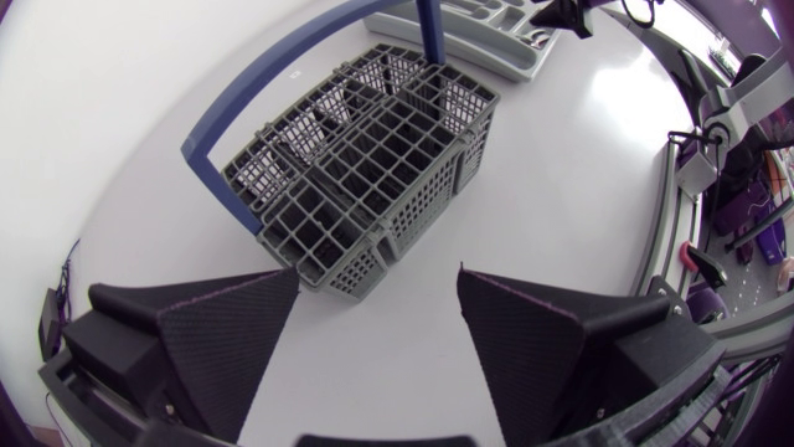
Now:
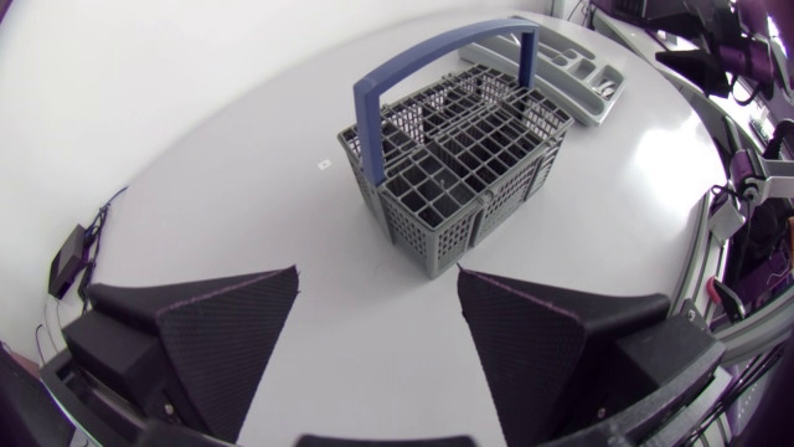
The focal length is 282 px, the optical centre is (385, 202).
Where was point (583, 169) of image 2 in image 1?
[518, 136]
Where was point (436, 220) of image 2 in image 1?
[319, 260]
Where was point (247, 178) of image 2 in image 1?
[172, 218]
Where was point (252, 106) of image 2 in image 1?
[169, 136]
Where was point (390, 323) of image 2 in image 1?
[321, 351]
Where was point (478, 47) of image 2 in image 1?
[382, 16]
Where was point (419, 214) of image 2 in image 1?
[296, 260]
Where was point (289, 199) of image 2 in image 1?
[209, 234]
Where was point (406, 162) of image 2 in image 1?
[282, 200]
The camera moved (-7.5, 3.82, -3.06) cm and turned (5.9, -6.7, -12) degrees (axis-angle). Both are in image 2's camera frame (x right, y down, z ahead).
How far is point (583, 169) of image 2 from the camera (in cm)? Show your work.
Match in image 1: (518, 136)
Lens distortion: too large to triangulate
Depth ≈ 35.0 cm
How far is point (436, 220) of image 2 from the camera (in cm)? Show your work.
Match in image 1: (319, 260)
Lens distortion: small
Without the rotation = (319, 260) rotated by (-5.9, 6.7, 12) degrees = (338, 277)
Shift in x = 338 - 436 = -98 px
Pixels from centre = 338 - 385 = -47 px
Depth = (focal length * move right - pixels from centre * move ahead) / shift = (282 * (-7.5) - (-47) * (-3.06)) / (-98) = (-2115 - 143.82) / (-98) = -2258.82 / (-98) = 23.0 cm
